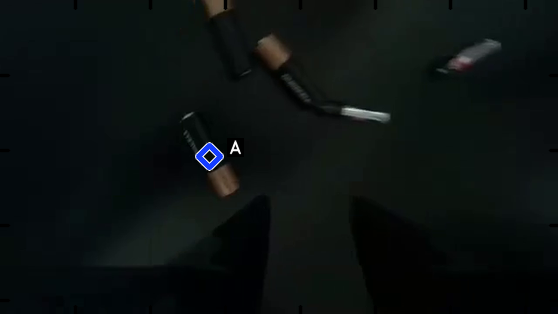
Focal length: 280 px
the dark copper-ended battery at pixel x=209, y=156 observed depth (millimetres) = 161
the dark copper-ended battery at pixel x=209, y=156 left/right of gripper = left
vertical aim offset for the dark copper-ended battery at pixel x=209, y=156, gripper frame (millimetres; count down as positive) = -2
